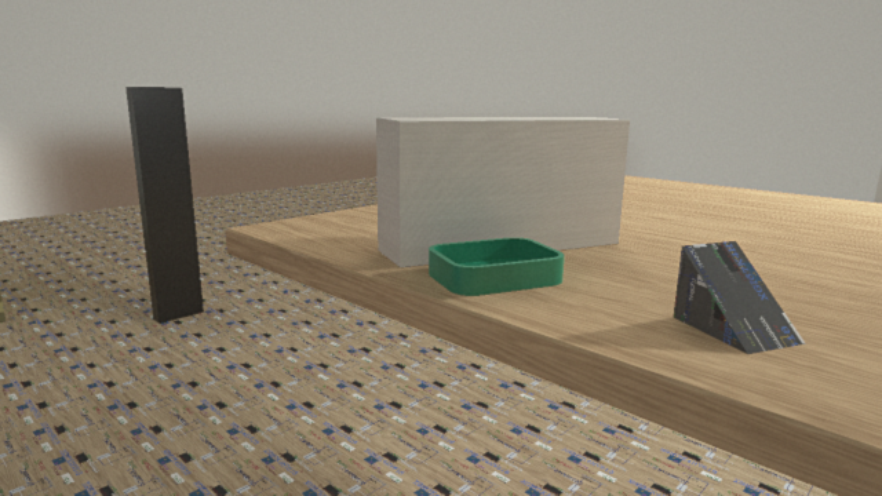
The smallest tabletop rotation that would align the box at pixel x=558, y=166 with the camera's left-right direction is 24°.
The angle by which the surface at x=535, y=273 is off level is 90°.
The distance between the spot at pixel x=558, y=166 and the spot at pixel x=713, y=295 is 21.9 centimeters.
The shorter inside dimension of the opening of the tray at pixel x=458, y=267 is 6.8 centimeters.
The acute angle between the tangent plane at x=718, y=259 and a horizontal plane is 39°.
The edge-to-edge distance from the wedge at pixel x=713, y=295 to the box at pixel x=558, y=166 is 17.9 centimeters.
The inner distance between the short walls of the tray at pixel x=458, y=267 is 9.1 centimeters.
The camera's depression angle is 15°.
